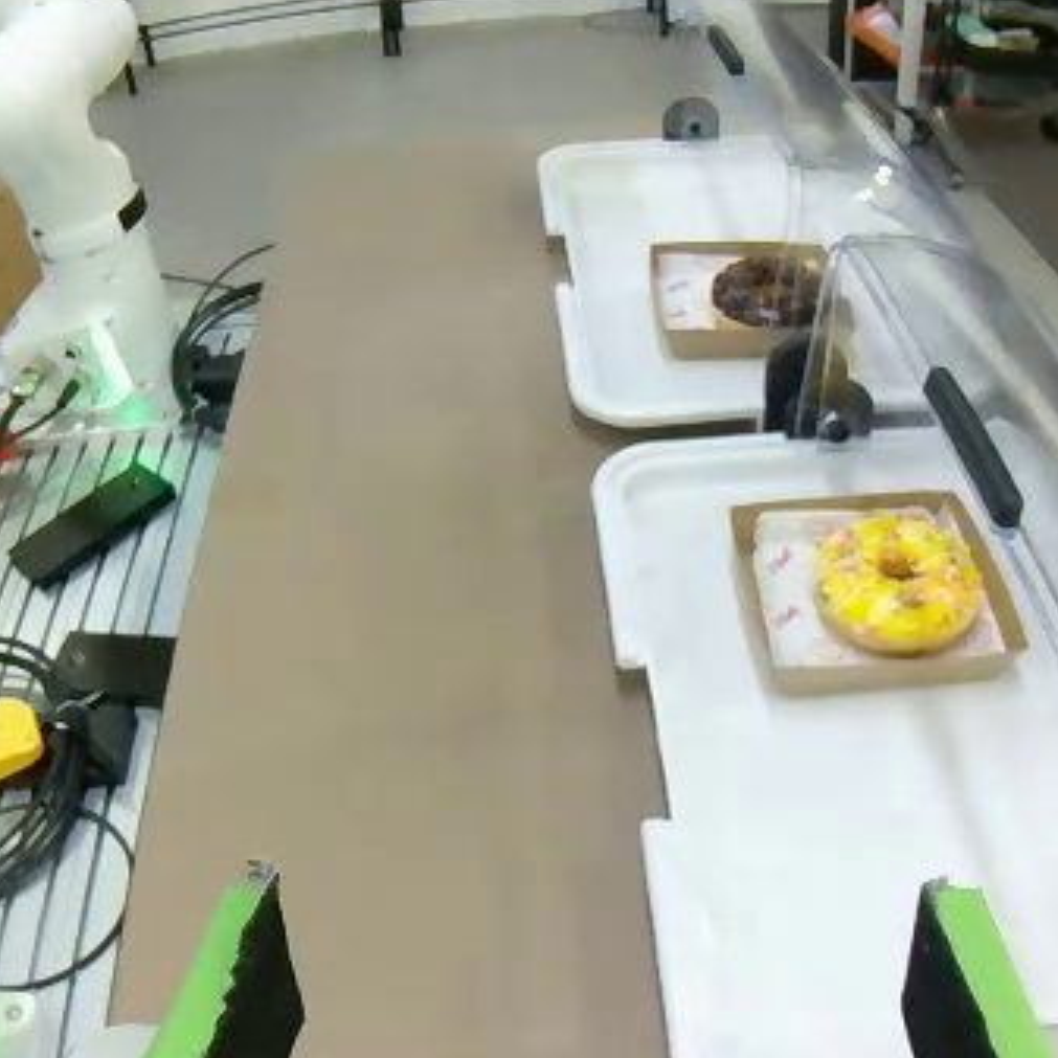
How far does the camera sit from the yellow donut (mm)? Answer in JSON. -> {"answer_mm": 616}
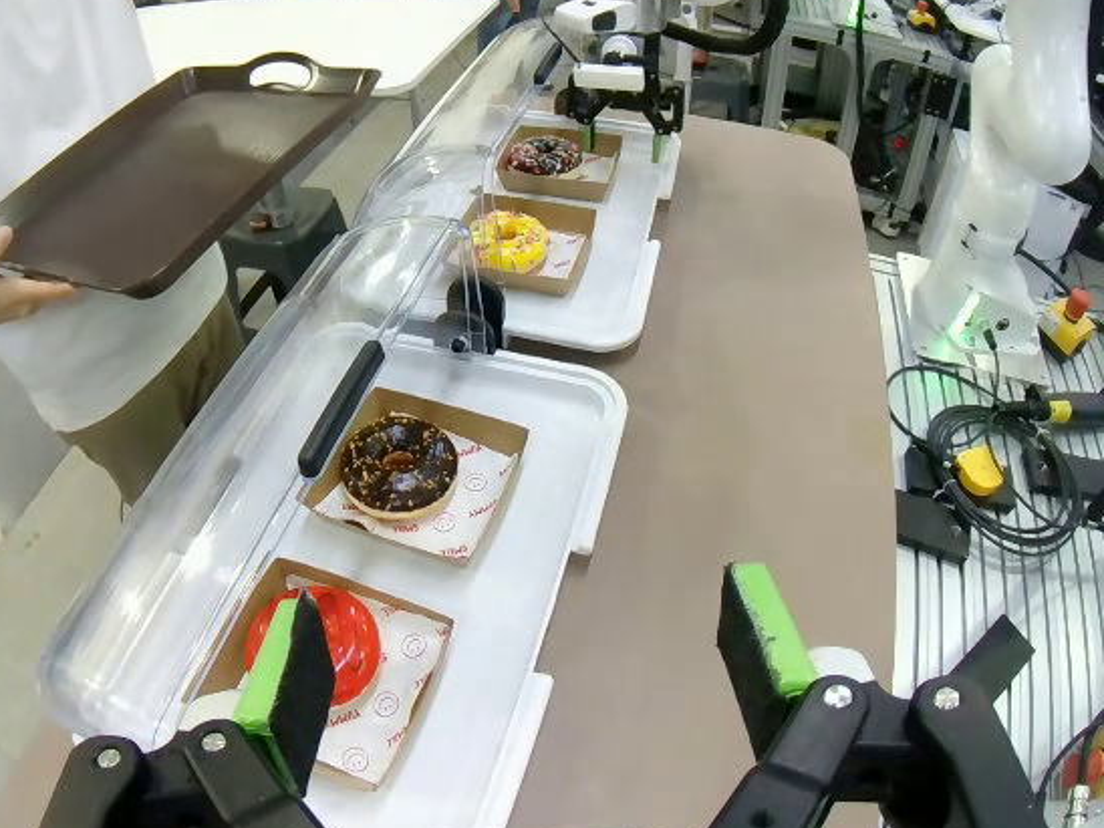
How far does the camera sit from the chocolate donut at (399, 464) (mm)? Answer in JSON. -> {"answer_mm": 562}
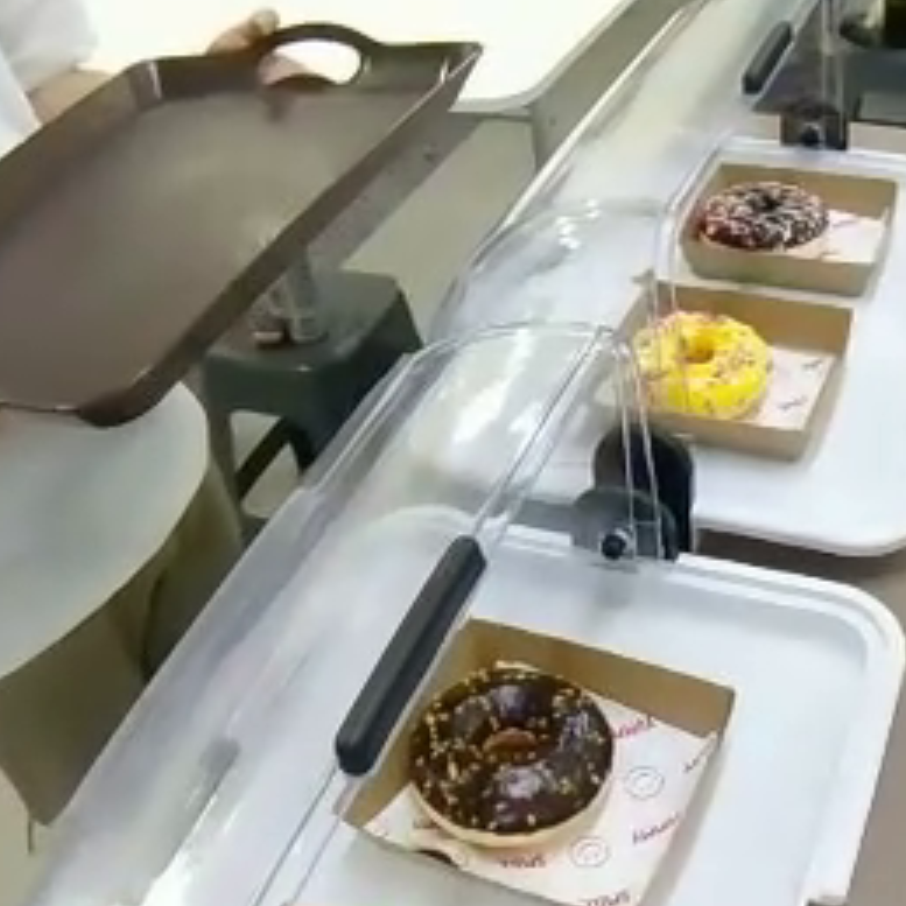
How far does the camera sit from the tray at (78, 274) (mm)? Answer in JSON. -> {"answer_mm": 615}
